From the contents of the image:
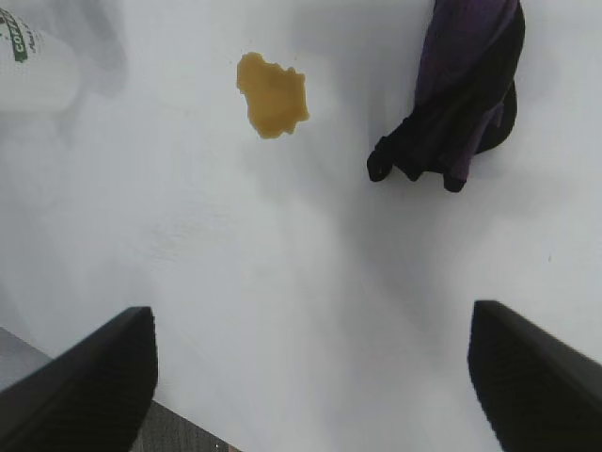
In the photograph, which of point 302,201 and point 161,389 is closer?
point 302,201

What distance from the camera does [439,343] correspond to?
299mm

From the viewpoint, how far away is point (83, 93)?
0.485m

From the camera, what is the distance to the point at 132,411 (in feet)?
0.350

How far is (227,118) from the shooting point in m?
0.380

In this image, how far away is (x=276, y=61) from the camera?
13.63 inches

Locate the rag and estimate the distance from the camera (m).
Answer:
[470,86], 0.243 m

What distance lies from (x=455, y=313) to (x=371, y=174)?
0.098m

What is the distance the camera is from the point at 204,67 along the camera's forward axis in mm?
387

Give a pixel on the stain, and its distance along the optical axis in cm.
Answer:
(273,93), 35.1 cm

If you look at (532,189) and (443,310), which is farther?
(443,310)

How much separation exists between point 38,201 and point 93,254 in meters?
0.116

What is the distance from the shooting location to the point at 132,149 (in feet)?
1.482

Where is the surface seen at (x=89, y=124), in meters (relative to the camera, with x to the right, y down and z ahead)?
(-0.214, -0.090, 0.486)

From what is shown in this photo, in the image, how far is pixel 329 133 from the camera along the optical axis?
328 mm

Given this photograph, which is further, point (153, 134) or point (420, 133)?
point (153, 134)

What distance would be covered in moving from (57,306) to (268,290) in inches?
12.68

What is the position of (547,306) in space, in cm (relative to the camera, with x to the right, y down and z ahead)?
(13.1, 4.9, 26.2)

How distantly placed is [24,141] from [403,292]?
0.480 m

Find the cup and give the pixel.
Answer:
(28, 62)
